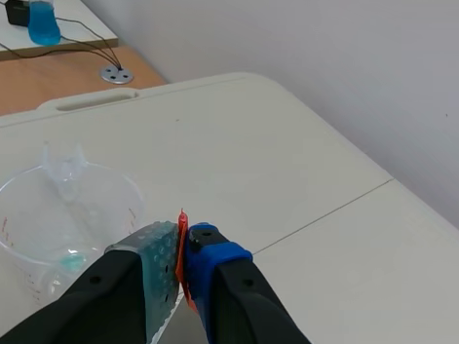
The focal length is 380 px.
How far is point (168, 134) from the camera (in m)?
0.446
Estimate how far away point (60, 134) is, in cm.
40.5
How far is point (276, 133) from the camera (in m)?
0.497
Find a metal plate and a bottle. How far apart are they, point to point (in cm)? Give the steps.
Metal plate: pixel (111, 75), depth ≈ 88.3 cm
Bottle: pixel (44, 32), depth ≈ 88.0 cm
Gap across the image ≈ 18.7 cm
Depth gap = 88.3 - 88.0 = 0.3 cm
Straight-line distance = √(gap across the image² + depth gap²) = √(18.7² + 0.3²) = 18.7 cm
